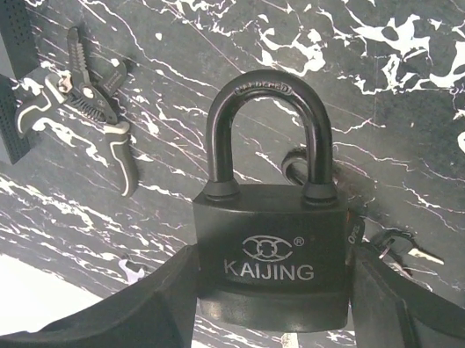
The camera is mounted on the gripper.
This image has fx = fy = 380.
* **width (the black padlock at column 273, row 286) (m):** 0.052
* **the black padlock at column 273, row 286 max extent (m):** 0.087
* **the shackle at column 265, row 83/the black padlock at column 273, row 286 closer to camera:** shackle
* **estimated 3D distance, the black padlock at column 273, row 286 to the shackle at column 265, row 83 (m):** 0.067
